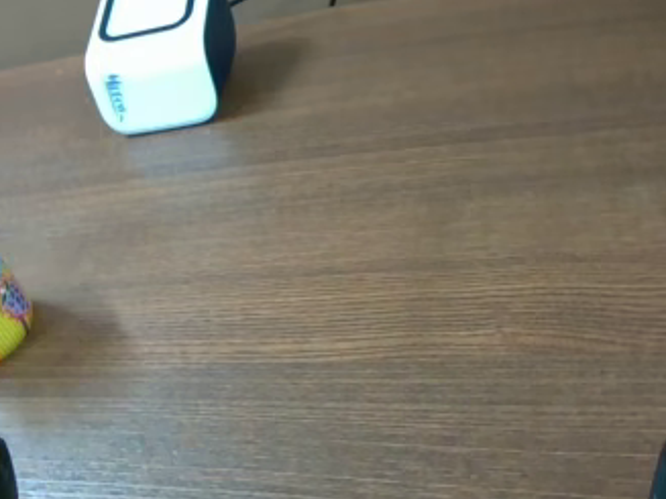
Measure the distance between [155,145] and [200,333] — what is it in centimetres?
19.4

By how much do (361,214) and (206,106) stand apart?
16.8 centimetres

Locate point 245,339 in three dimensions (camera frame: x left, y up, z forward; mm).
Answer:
(40, -41, 302)

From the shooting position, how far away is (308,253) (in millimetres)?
335

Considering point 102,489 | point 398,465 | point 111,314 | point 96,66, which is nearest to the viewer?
point 398,465

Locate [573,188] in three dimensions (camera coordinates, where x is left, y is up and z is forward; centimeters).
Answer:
(-11.8, 3.0, 32.2)

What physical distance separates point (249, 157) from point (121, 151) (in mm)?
110

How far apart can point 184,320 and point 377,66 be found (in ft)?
0.80

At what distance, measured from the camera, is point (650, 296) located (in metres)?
0.27

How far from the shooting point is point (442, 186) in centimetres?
34.8

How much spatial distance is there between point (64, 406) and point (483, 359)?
0.608 ft

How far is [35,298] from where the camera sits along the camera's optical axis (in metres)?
0.36

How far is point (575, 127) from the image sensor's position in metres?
0.36

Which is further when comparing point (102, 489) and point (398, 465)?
point (102, 489)

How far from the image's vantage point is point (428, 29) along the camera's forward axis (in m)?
0.49

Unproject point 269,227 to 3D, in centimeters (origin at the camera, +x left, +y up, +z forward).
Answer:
(3.4, 1.2, 35.9)

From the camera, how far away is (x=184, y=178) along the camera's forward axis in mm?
418

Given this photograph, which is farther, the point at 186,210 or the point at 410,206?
the point at 186,210

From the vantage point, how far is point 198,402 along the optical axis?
281 millimetres

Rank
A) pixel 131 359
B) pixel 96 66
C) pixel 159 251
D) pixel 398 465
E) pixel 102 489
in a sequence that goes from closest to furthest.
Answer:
1. pixel 398 465
2. pixel 102 489
3. pixel 131 359
4. pixel 159 251
5. pixel 96 66

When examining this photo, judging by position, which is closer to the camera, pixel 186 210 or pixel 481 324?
pixel 481 324

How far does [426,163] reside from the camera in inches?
14.46

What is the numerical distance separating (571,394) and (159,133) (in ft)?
1.12
